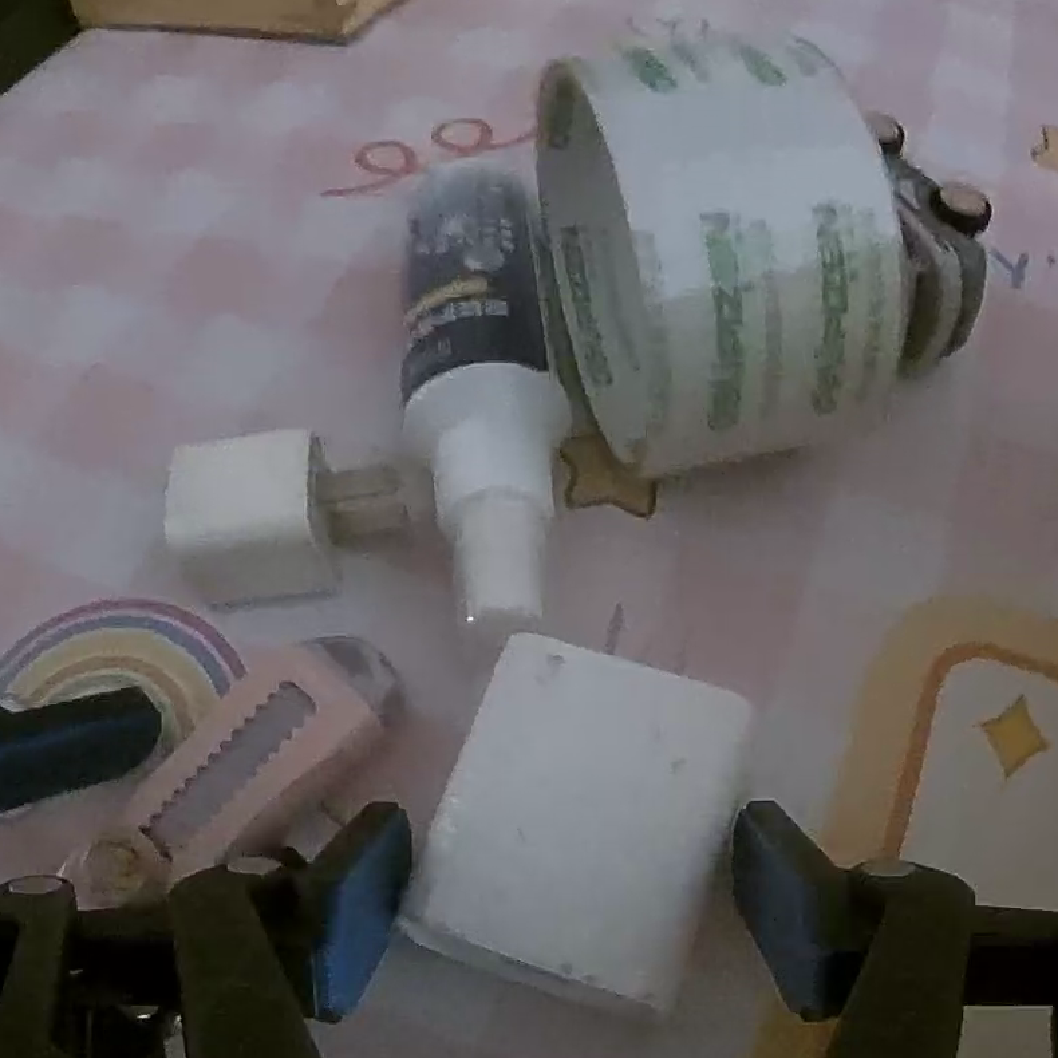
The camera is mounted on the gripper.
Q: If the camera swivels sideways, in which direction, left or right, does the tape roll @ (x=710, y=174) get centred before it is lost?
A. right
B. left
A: A
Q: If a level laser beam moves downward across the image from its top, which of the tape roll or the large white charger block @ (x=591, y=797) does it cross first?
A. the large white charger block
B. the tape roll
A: B
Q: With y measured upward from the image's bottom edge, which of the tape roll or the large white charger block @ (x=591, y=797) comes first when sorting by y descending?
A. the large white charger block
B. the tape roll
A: B
